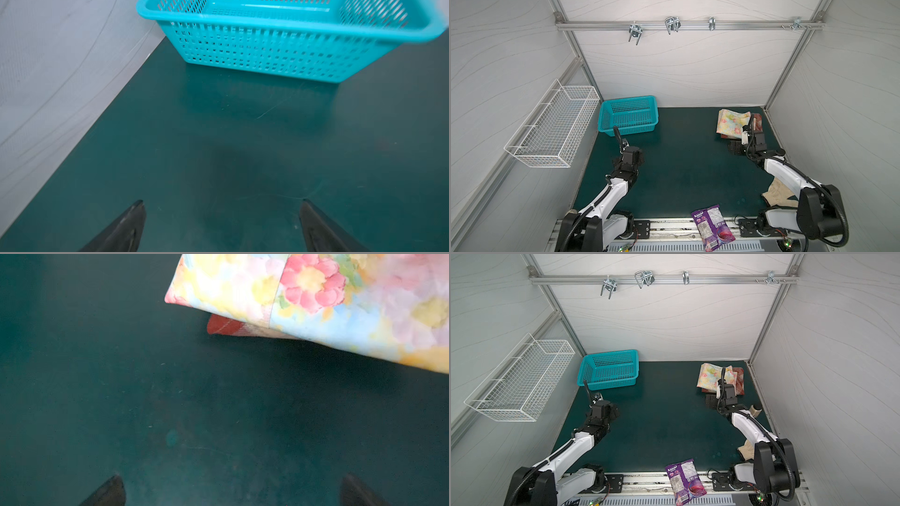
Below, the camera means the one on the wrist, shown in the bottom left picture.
In the gripper's frame, the pastel floral skirt seen at <331, 270> sits relative to its pointing line, up or down, at 7.3 cm up.
The arm's lateral step to align the jaws with the pastel floral skirt seen at <331, 270> is 7.8 cm to the right.
